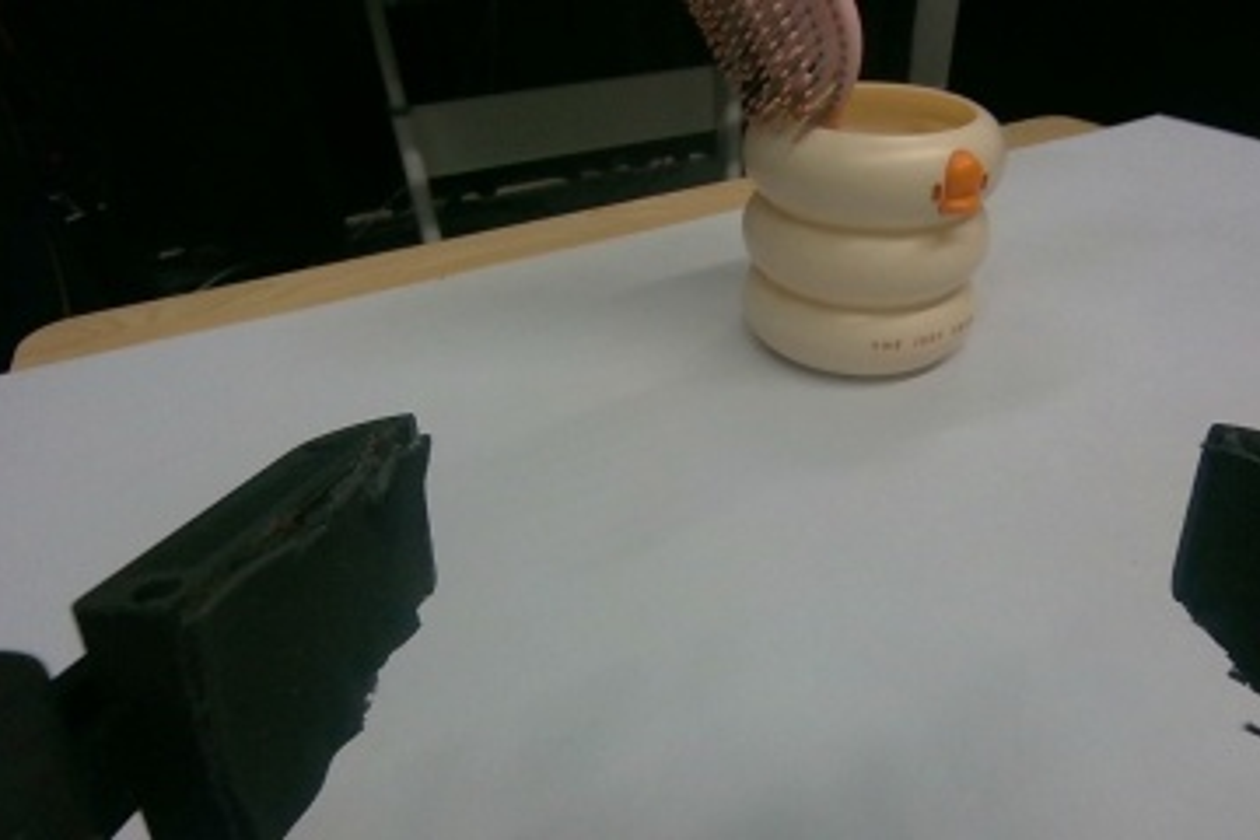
point-to-point distance the cream container at <862, 218>–the hairbrush at <785, 43> (centimetres) = 6.5
the cream container aperture needed (centimetres) = 9.7
the hairbrush z distance from camera (centimetres) = 26.0
